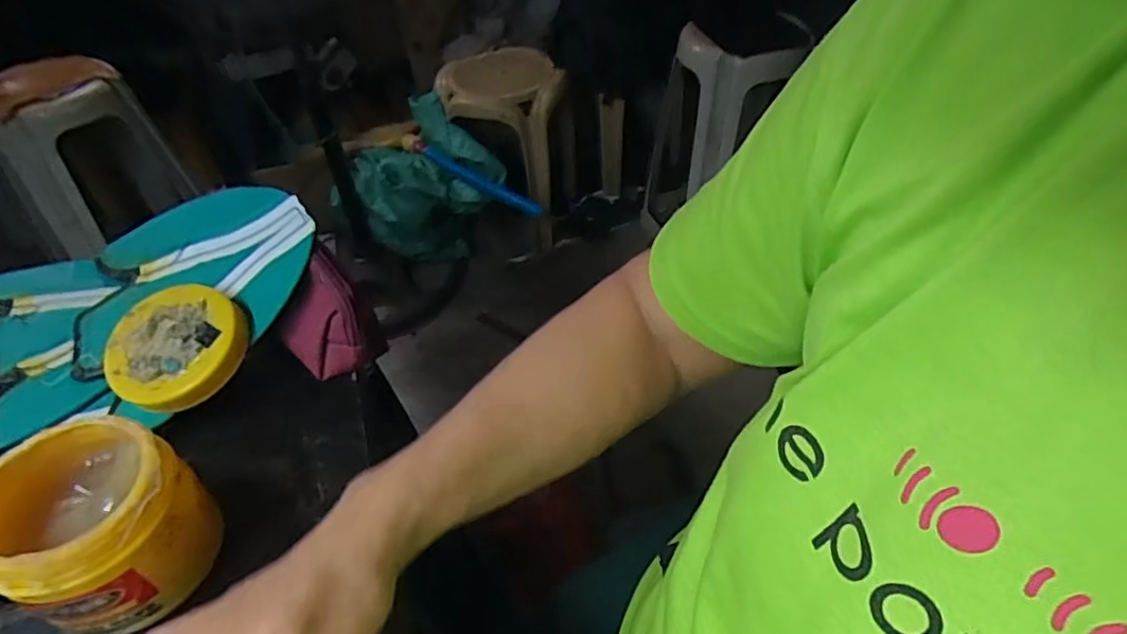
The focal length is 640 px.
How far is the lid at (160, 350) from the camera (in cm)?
45.1
